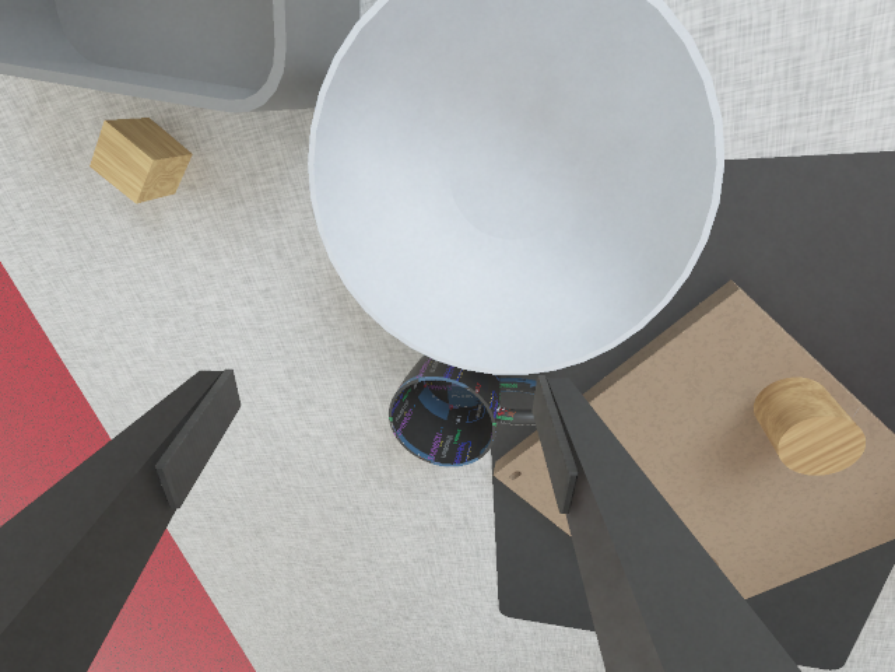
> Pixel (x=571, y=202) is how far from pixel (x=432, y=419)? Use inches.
7.1 inches
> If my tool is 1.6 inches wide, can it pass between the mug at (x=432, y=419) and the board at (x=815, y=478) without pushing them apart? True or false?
false
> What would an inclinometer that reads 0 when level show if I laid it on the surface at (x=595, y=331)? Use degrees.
77 deg
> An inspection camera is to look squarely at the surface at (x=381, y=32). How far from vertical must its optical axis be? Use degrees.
78 deg
